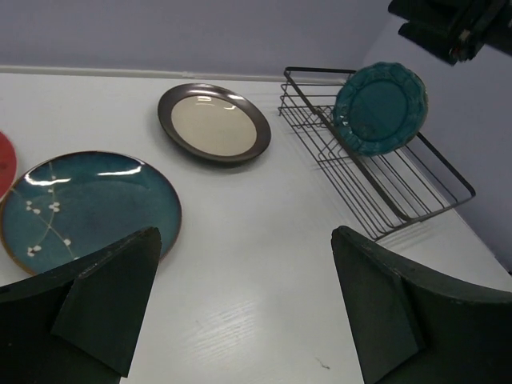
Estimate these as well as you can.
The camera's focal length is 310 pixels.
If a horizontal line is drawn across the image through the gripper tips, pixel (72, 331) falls below it.
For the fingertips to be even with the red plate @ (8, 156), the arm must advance 22.4 centimeters.
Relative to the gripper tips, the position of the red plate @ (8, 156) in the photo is higher.
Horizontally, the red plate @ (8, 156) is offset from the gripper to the left.
